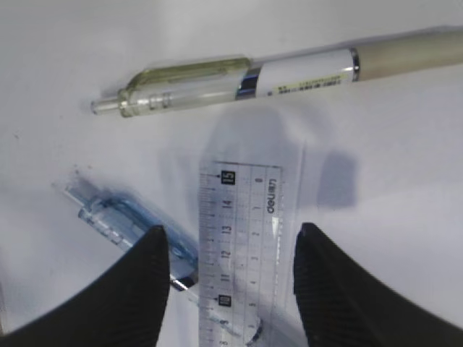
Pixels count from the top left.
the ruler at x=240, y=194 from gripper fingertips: 0.6 inches
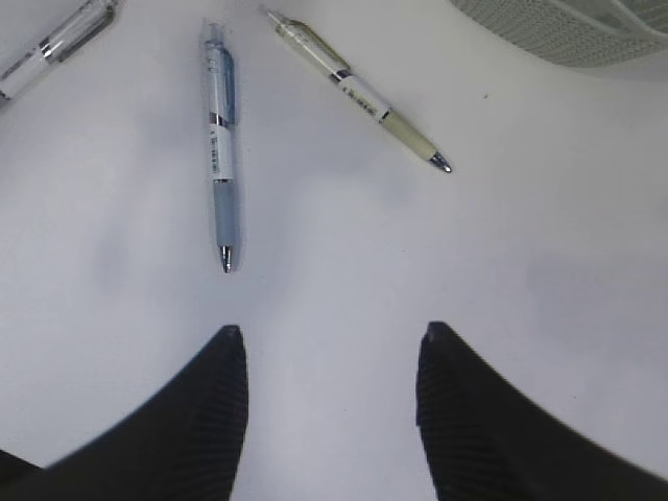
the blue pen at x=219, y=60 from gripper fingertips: 9.2 inches
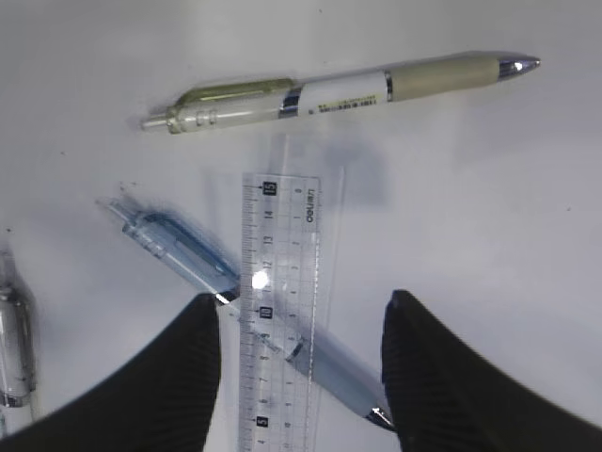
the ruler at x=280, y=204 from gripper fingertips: 2.2 inches
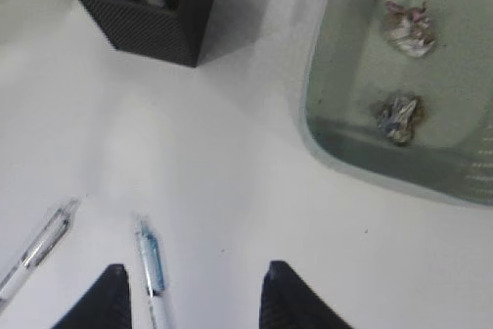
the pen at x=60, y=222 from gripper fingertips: 11.4 inches
